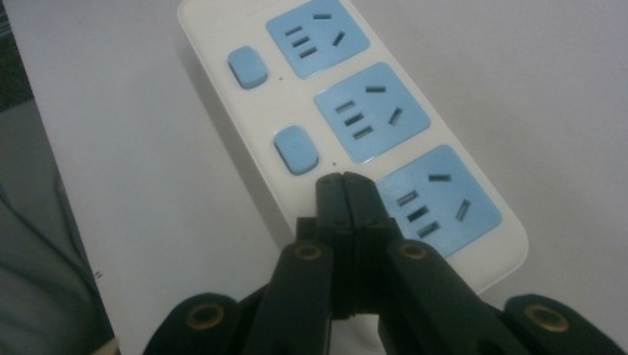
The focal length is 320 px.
- From the small blue square button @ 248,65 to the power strip @ 331,113: what is the 3D move in camera-relative left/right, up/down and forward/back? Measure in meters. Roughly is fine.
- right by 0.03 m, down by 0.02 m, back by 0.01 m
- Is the small blue square button too wide to fit between gripper fingers opened all the way to 0.022 m? (Y/N)
- N
